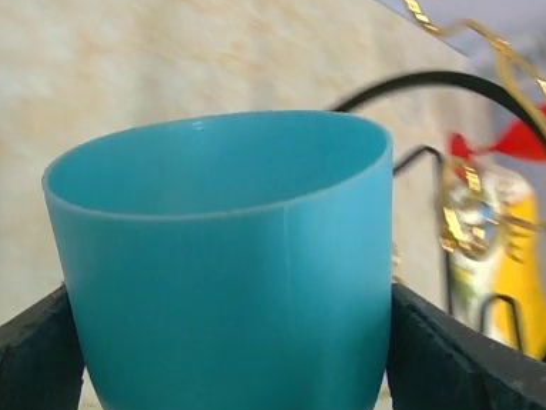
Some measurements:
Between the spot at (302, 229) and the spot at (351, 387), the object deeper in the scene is the spot at (351, 387).
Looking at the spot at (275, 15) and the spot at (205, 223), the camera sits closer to the spot at (205, 223).
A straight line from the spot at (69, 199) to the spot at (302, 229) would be six centimetres long.
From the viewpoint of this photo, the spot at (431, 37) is eighty-seven centimetres away.
